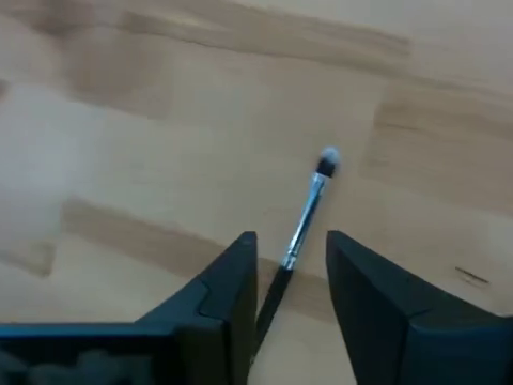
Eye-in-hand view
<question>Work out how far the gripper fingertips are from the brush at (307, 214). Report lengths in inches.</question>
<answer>1.4 inches</answer>
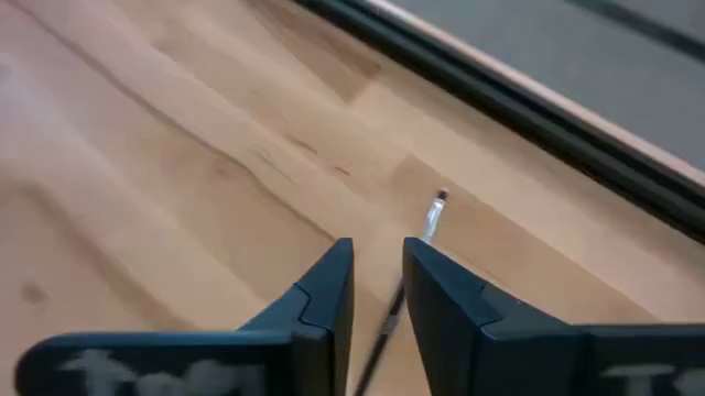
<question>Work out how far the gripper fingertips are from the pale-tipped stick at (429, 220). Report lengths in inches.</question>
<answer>4.7 inches</answer>
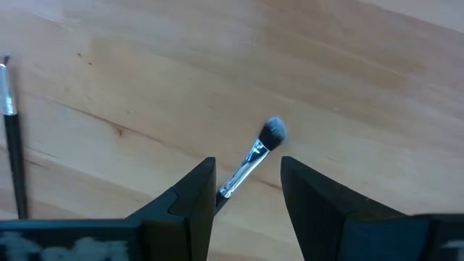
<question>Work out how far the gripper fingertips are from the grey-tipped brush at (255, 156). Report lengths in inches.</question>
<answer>0.7 inches</answer>
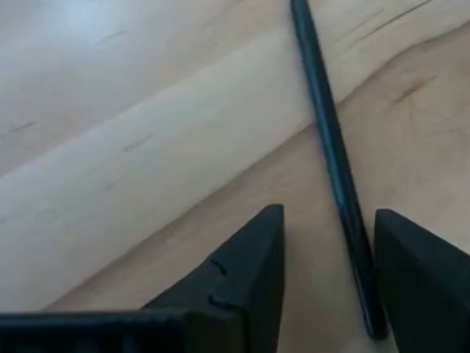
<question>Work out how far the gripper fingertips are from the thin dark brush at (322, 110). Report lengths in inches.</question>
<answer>1.3 inches</answer>
